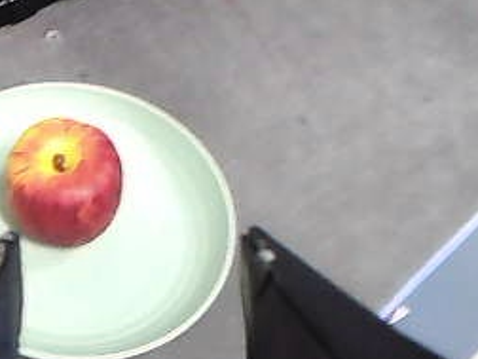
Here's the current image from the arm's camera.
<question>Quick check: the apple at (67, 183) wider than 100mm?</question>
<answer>nope</answer>
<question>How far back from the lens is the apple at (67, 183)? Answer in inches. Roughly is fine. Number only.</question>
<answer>19</answer>
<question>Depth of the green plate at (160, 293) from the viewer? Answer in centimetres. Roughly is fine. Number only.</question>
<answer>51</answer>
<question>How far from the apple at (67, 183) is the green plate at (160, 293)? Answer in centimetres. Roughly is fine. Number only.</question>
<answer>9</answer>
